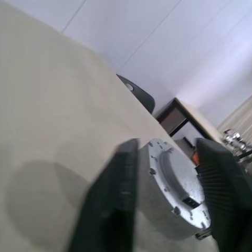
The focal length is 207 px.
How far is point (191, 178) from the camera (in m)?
0.199
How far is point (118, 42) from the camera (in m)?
0.918
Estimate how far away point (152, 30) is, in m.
0.981
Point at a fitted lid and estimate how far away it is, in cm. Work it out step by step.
Position in the image: (178, 176)
Edges: (152, 139), (182, 238)
Apparent size = √((182 - 152)² + (238 - 139)²) = 103 px
True size ≈ 9.4 cm
Depth = focal length · true size / apparent size = 207 · 9.4 / 103 = 18.9 cm
